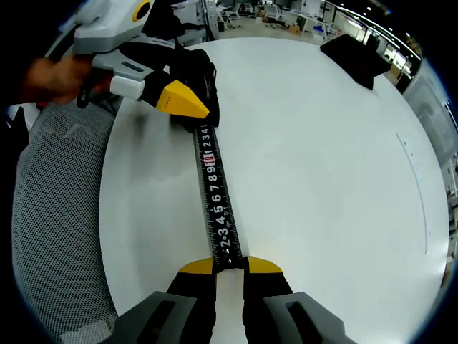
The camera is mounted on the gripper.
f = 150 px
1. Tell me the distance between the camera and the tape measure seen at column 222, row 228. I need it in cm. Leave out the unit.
11.6
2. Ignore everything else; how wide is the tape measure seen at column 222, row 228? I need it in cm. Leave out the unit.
2.2
